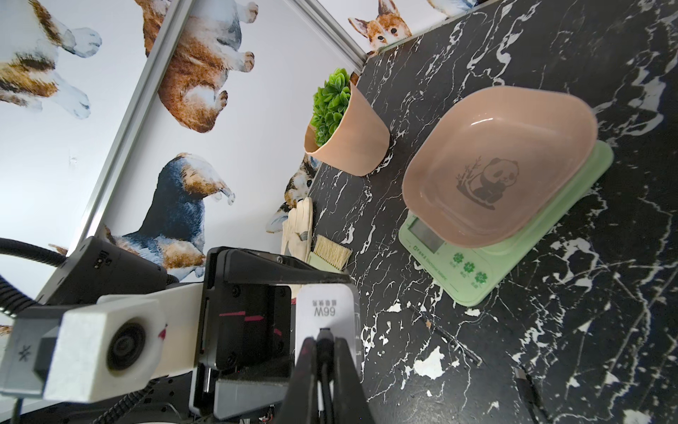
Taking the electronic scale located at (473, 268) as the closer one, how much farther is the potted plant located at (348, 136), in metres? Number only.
0.138

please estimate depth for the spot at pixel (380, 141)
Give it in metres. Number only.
0.430

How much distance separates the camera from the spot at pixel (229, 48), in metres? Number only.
0.557

